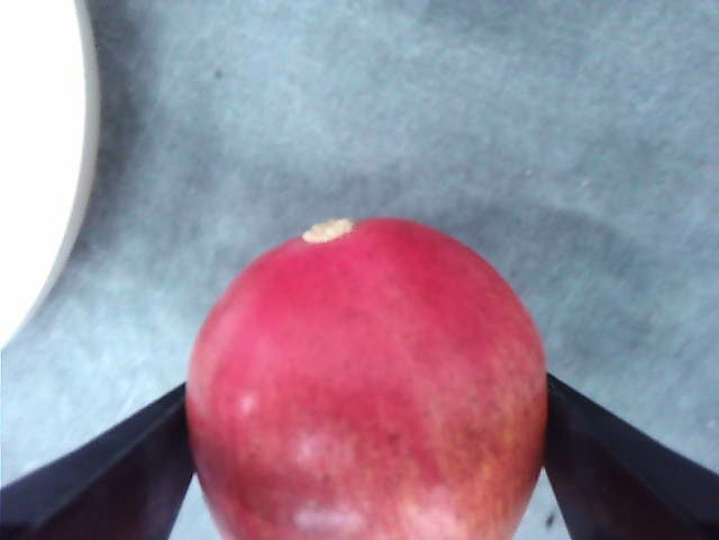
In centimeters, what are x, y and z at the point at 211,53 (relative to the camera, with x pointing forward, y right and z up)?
(14.7, -4.5, 6.2)

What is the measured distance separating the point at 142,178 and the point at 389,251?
0.319ft

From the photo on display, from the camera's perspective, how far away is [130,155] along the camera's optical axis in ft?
0.51

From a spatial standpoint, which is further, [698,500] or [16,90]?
[16,90]

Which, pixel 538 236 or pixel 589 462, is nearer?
pixel 589 462

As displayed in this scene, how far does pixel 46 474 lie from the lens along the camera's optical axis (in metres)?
0.07

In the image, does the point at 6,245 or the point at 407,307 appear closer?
the point at 407,307

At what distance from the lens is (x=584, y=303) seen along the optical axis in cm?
14.3

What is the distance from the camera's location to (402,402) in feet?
0.26

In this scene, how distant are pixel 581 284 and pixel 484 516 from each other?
81 mm

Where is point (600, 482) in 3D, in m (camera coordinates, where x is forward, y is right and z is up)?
(0.080, 0.036, -0.033)

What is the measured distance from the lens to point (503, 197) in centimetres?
14.2

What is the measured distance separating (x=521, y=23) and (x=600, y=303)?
7.9 cm

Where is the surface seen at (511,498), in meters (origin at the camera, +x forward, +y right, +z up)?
(0.086, 0.024, -0.039)

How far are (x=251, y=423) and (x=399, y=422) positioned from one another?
0.02 meters

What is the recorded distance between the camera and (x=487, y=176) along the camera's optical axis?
0.14 metres

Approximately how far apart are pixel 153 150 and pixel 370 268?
9.7cm

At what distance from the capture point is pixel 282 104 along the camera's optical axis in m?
0.15

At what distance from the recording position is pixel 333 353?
81 millimetres

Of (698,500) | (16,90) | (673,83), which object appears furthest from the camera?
(16,90)

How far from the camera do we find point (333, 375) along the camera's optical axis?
0.261 ft

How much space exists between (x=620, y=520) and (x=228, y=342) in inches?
2.66

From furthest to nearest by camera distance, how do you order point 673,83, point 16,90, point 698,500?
point 16,90
point 673,83
point 698,500
